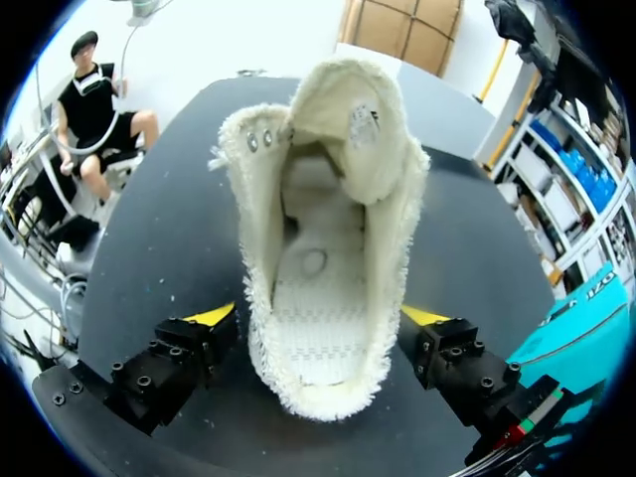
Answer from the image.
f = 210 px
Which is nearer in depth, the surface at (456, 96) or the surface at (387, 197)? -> the surface at (387, 197)
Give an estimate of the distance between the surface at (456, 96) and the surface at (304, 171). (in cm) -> 32.7 centimeters
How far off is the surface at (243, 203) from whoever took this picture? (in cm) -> 8.4 centimeters
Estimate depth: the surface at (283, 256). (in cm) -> 14.5 centimeters
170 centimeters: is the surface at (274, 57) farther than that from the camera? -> no
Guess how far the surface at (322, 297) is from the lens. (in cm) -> 13.0 centimeters
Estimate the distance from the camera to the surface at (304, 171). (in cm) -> 21.3 centimeters
